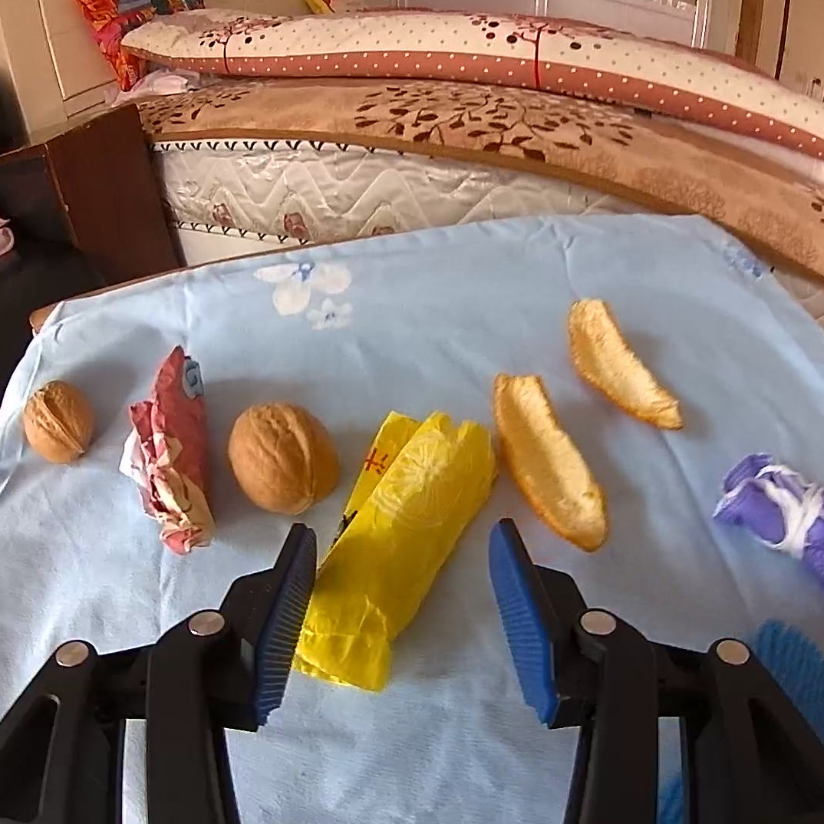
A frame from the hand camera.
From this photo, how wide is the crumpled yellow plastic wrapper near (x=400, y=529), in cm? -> Approx. 3.3 cm.
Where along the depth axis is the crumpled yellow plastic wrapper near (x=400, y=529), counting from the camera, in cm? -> Approx. 12.9 cm.
